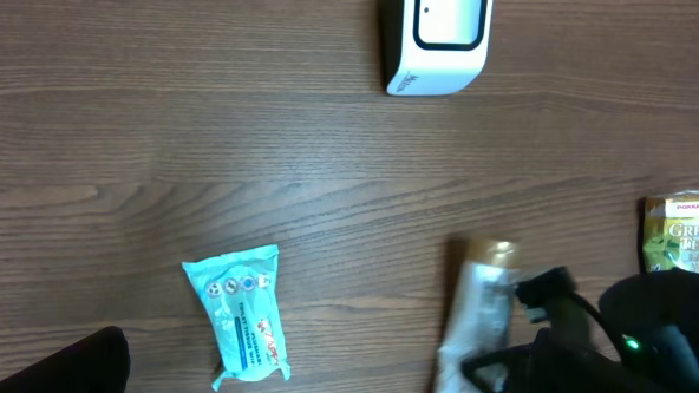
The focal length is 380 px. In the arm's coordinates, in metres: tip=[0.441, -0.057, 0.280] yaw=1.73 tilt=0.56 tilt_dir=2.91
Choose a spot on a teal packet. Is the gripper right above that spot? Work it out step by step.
Teal packet: pixel (233, 277)
Spot straight below the gripper: (256, 266)
Gap right in the picture ≈ -0.021 m
Gap up in the picture ≈ -0.011 m
Picture right, in the arm's axes = (cos(yaw), sin(yaw)) = (cos(1.73), sin(1.73)) = (-0.159, 0.987)
Picture up, in the arm's axes = (-sin(yaw), cos(yaw)) = (-0.987, -0.159)
Move = gap right * picture right + gap up * picture up = -0.021 * (-0.159, 0.987) + (-0.011) * (-0.987, -0.159) = (0.014, -0.019) m
Goal = tip + move = (0.441, -0.057) + (0.014, -0.019) = (0.455, -0.076) m
Distance to move = sqrt(0.014^2 + (-0.019)^2) = 0.024 m
Lined up (within 0.02 m)? 0.024 >= 0.02, so no
